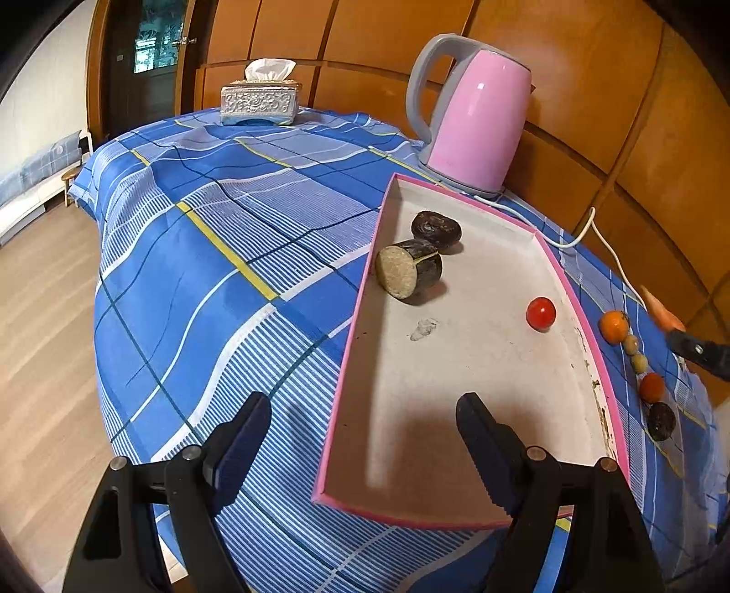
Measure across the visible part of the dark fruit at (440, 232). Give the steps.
True size ~ 4.3 cm
Endpoints: (413, 218), (458, 241)
Size in the image = sqrt((458 - 413)**2 + (241 - 218)**2) = 51 px
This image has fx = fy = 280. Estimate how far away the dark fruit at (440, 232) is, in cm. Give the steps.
Depth = focal length * true size / size in the image = 280 * 4.3 / 51 = 23.6 cm
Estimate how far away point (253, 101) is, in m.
0.43
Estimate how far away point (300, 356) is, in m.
0.15
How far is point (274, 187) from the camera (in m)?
0.27
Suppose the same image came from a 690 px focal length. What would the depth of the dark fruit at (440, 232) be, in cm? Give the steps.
Depth = focal length * true size / size in the image = 690 * 4.3 / 51 = 58.2 cm
